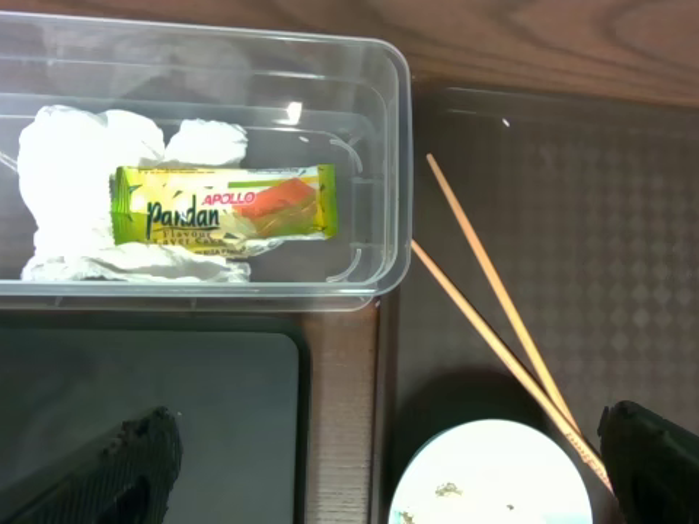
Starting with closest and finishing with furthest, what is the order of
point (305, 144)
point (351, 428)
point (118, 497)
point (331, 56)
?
point (118, 497) < point (331, 56) < point (351, 428) < point (305, 144)

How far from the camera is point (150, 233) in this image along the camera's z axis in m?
0.28

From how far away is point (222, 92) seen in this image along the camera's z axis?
0.31 metres

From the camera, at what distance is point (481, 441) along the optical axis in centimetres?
28.7

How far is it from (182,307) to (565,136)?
30.2cm

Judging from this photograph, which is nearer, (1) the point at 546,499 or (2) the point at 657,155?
(1) the point at 546,499

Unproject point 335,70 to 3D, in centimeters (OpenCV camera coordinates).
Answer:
(-0.7, -10.8, 26.8)

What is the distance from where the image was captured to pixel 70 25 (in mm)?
260

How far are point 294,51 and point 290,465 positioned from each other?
247 millimetres

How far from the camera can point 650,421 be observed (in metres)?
0.08

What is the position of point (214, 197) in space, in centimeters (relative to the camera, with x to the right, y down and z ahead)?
(-8.1, -3.9, 29.3)

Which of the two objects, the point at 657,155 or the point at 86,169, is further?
the point at 657,155

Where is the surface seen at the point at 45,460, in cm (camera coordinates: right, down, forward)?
(-18.4, 12.1, 30.0)

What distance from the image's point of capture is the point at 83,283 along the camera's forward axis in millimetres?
251

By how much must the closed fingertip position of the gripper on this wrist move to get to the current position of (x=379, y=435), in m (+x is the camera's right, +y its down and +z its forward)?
(0.013, 0.080, 0.213)

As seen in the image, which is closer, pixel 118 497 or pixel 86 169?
pixel 118 497

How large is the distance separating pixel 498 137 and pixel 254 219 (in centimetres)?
18.9

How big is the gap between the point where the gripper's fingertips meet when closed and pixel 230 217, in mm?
223

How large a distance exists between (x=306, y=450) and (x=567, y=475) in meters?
0.16

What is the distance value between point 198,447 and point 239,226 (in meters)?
0.14

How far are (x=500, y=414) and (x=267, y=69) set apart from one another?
0.27 m

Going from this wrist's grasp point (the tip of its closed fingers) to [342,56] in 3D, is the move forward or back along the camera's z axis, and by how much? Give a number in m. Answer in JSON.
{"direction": "forward", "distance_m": 0.159}

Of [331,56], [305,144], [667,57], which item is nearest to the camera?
[331,56]

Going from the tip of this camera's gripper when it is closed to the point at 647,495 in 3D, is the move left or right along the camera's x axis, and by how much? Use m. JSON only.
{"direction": "right", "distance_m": 0.045}

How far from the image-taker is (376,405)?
1.022 feet

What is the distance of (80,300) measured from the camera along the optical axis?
30.9cm

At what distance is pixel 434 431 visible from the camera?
1.019 feet
